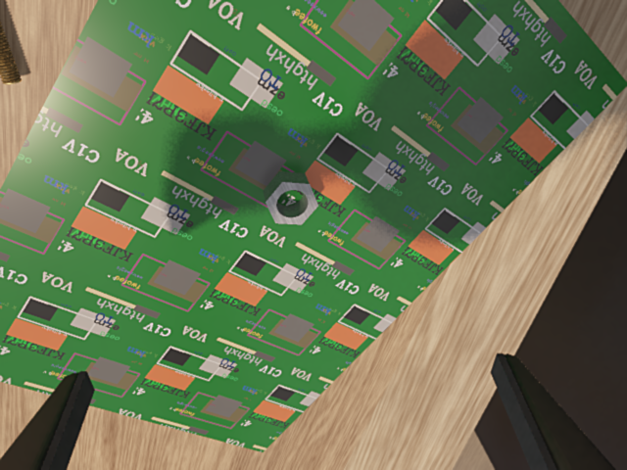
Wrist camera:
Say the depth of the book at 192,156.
6.4 inches.

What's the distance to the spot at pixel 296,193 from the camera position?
7.0 inches.

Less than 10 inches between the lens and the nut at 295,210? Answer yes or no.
Yes.

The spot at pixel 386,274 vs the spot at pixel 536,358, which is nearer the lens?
The spot at pixel 386,274.

